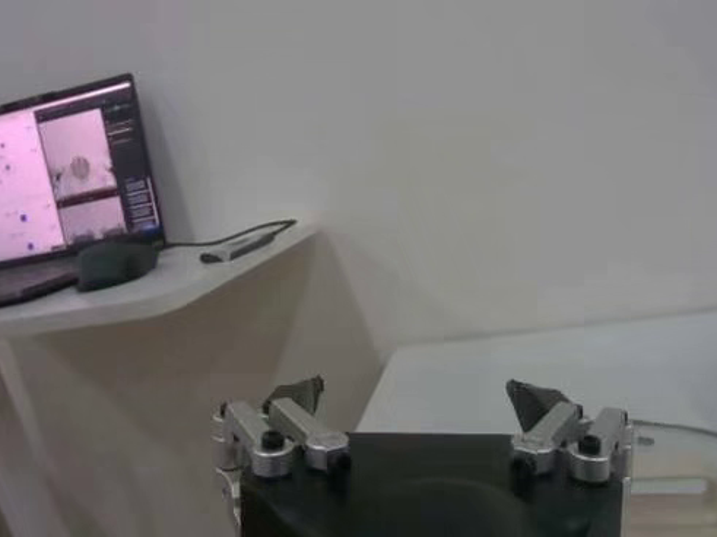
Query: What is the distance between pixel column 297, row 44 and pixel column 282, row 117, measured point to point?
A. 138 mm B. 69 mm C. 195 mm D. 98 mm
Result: D
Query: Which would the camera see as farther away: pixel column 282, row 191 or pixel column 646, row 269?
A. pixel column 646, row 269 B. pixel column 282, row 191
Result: B
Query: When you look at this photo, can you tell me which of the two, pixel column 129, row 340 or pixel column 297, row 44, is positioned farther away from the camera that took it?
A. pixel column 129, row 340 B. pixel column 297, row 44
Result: A
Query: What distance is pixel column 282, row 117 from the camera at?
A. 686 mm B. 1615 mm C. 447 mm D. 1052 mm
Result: A
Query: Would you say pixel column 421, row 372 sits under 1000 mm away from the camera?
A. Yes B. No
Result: A
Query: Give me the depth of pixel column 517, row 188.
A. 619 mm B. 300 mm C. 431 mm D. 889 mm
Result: A
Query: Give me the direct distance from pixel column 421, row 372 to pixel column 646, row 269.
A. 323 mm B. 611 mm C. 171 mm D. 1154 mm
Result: A
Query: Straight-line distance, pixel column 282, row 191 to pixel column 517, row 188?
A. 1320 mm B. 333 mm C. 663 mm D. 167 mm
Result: B
